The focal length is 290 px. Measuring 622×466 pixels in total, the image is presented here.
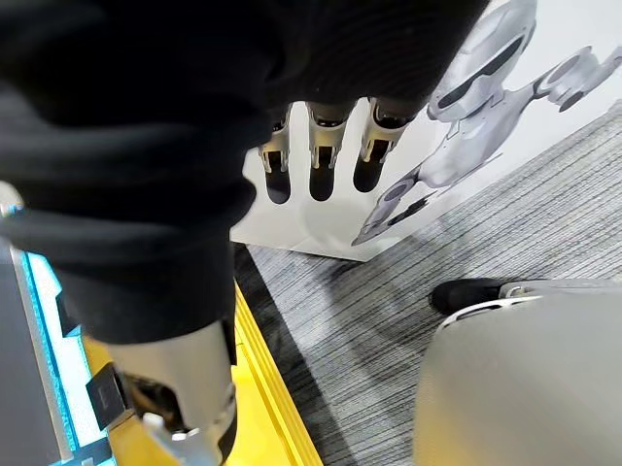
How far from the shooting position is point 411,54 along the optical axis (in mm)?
58

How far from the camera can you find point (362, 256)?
547 millimetres

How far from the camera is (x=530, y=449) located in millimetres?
68

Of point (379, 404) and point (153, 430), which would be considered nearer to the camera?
point (153, 430)

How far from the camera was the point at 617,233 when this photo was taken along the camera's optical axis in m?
0.42

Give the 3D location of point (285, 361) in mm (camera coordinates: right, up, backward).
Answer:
(-38, -271, -694)

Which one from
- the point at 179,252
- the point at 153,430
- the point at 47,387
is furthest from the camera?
the point at 47,387

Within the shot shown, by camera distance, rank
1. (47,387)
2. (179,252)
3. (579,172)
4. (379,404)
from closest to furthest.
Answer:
(179,252), (579,172), (379,404), (47,387)

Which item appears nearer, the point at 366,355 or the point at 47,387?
the point at 366,355

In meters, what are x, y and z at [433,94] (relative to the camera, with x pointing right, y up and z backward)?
(0.088, 0.101, -0.194)

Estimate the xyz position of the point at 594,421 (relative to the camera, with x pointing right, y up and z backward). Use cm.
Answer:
(6.9, -4.1, -6.7)

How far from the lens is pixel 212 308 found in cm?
6.2

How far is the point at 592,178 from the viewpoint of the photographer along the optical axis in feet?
1.45

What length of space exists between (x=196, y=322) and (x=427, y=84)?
75 millimetres

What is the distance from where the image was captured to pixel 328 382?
2.092 ft

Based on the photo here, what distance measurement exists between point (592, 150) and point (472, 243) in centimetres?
21.6

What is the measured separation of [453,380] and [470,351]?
10 millimetres

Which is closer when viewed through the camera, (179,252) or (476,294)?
(179,252)

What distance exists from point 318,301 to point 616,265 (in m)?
0.50

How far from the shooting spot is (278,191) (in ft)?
0.53

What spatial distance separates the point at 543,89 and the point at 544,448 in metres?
0.32

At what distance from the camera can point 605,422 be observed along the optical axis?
66mm

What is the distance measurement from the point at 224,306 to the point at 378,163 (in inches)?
4.44
